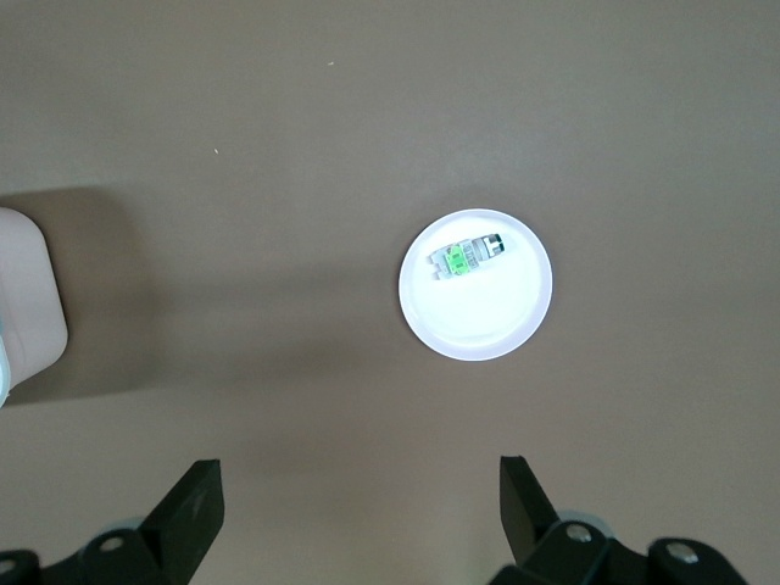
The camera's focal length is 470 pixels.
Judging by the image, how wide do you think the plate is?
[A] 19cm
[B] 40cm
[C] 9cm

[A] 19cm

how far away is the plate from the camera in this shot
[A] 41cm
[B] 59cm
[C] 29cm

[B] 59cm

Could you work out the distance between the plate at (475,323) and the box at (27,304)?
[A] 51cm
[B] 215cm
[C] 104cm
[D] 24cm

[A] 51cm

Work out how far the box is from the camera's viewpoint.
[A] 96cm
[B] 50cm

[B] 50cm

